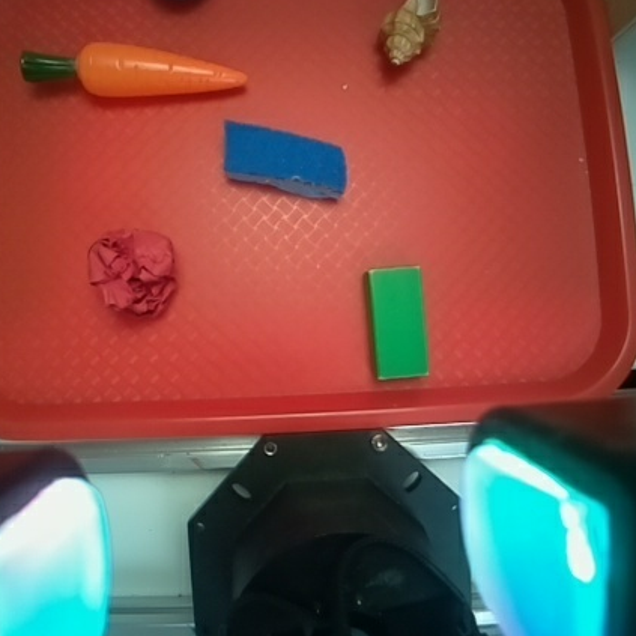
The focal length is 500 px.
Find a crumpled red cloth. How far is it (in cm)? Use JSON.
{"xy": [133, 274], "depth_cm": 25.8}
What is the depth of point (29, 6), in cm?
28.2
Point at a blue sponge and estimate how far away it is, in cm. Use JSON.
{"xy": [283, 158], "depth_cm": 26.9}
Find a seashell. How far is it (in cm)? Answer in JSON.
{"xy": [411, 27], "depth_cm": 26.3}
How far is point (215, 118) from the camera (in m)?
0.278
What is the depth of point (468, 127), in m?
0.278
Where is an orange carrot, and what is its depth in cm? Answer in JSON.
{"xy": [143, 71], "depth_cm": 26.7}
